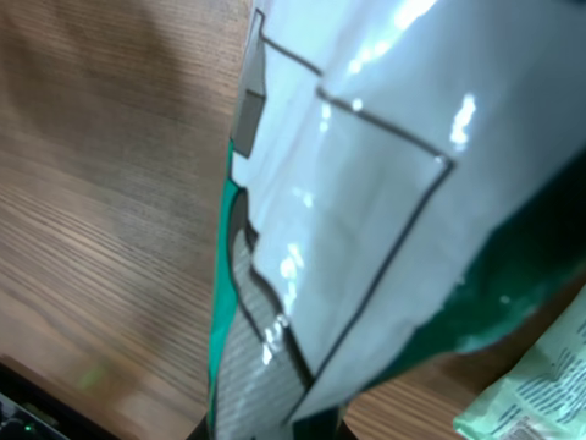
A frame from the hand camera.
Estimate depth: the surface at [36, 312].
37.2 centimetres.
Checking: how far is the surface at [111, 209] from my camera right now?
29.4 centimetres.
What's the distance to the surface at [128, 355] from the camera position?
34.3 centimetres.
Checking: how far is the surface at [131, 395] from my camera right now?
36.0 centimetres.
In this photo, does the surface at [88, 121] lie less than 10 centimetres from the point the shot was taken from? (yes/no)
No.
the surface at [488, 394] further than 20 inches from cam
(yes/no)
No.
